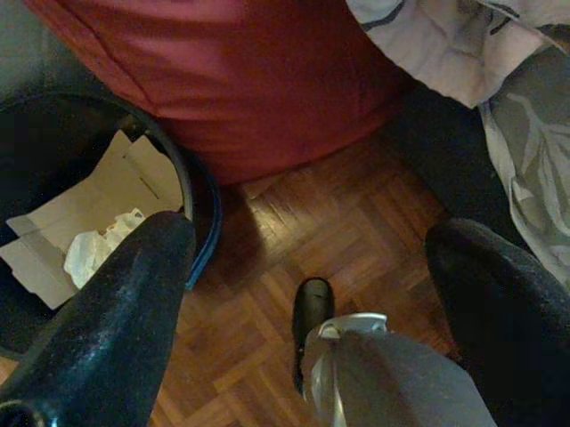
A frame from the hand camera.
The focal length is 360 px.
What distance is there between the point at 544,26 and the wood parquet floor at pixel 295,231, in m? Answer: around 0.456 meters
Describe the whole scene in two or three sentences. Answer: The camera looks down at a brown parquet floor, with dark gripper parts reaching in from the lower edges and a grey and black object between them. On the left is a dark round bin containing an opened piece of cardboard and something white and crumpled. A large red cushion-like object sits at the top, with pale pink and grey patterned fabric to the right.
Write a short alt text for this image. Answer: Gripper camera view of a parquet floor beside a dark bin and a red cushion-like object.
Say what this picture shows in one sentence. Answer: A downward view past dark gripper parts shows a wooden parquet floor with a dark round bin holding cardboard, a red cushion-like object and some rumpled fabric around it.
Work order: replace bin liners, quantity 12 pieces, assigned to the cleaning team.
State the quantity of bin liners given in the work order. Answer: 12 pieces
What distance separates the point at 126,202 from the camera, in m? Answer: around 0.498 meters
